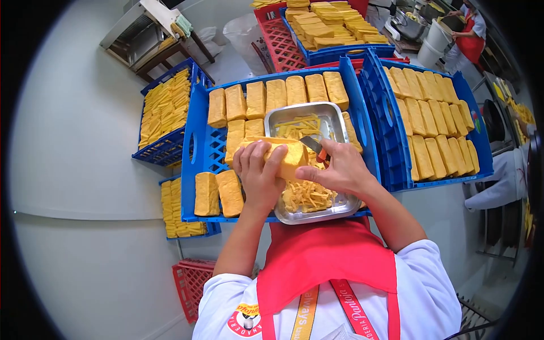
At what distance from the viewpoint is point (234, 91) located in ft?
1.77

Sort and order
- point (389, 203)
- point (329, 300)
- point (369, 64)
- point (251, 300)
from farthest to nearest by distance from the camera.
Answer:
point (369, 64) > point (389, 203) > point (251, 300) > point (329, 300)

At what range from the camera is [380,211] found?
0.27m

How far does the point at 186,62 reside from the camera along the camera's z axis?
45.24 inches

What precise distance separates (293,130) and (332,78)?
0.24m

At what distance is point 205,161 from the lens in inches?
23.17

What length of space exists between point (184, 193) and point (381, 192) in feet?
1.63

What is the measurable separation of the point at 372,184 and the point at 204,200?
455mm

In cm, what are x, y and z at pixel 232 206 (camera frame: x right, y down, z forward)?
(-12.6, 9.0, 48.3)

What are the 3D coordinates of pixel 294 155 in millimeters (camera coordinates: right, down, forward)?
(31, -34, 292)

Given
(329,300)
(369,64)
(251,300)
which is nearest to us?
(329,300)

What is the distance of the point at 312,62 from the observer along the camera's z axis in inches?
25.76

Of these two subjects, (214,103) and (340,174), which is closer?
(340,174)

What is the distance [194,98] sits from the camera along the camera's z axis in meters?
0.52

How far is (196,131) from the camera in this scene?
1.755 feet

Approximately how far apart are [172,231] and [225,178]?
3.798 ft

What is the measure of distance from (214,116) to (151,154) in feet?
3.42

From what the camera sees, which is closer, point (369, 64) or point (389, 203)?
point (389, 203)

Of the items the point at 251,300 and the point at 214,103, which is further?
the point at 214,103

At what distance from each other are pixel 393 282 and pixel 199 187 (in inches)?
21.49

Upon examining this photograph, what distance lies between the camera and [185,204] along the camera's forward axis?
459 mm

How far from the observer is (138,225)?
3.681ft

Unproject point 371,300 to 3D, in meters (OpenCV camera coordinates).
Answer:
(0.127, 0.167, 0.159)
